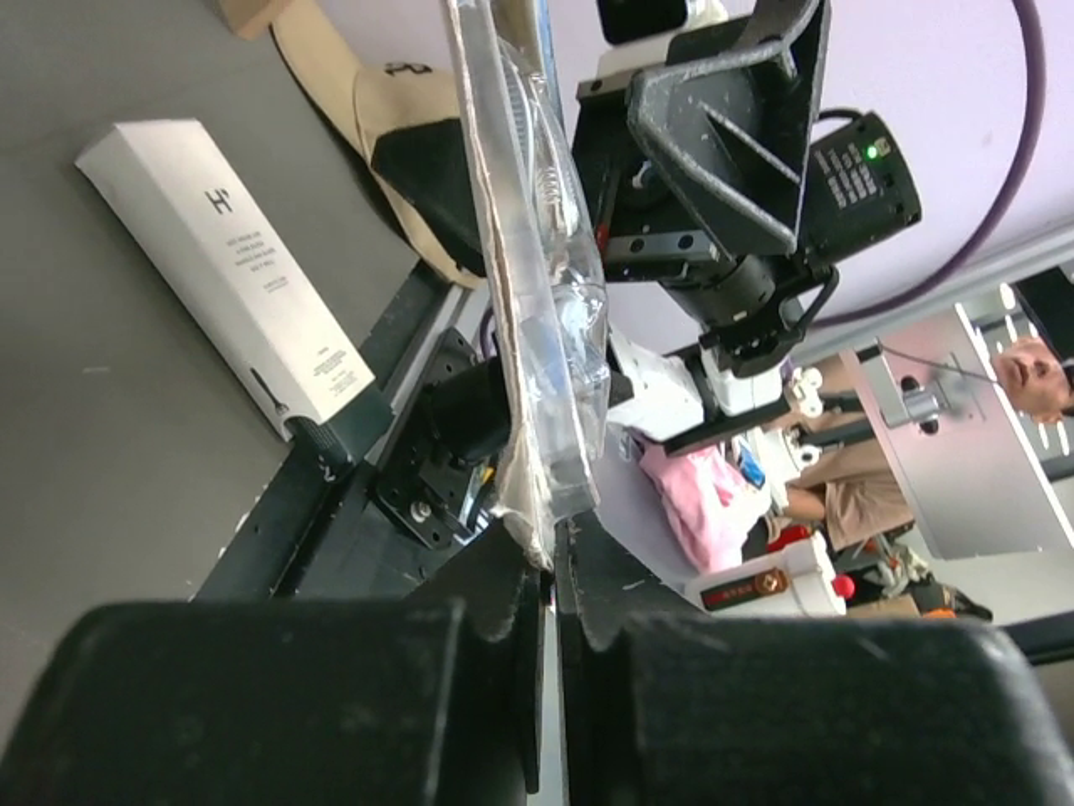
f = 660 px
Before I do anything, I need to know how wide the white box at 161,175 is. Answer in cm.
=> 6.2 cm
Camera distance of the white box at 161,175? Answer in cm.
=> 30.6 cm
